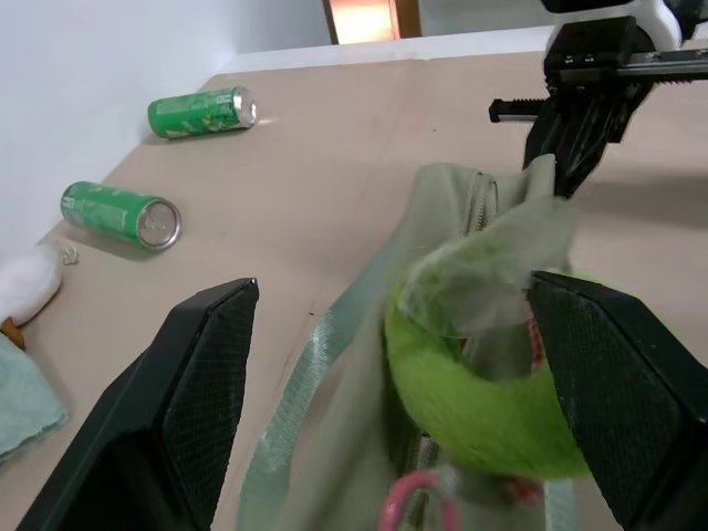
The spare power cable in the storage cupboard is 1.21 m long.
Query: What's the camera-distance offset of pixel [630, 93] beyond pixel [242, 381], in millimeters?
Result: 128
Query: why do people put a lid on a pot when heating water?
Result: It traps heat and steam so the water boils faster.
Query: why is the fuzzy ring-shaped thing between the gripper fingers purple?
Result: It's not purple, it's bright lime green.
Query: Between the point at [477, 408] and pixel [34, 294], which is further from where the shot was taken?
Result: pixel [34, 294]
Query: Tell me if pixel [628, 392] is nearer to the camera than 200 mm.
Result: yep
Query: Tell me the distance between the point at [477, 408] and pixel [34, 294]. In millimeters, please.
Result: 433
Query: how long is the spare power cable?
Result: The spare power cable is 1.21 m long.
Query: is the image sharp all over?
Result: no, a bit soft and grainy
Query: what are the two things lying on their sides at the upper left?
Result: green drink cans
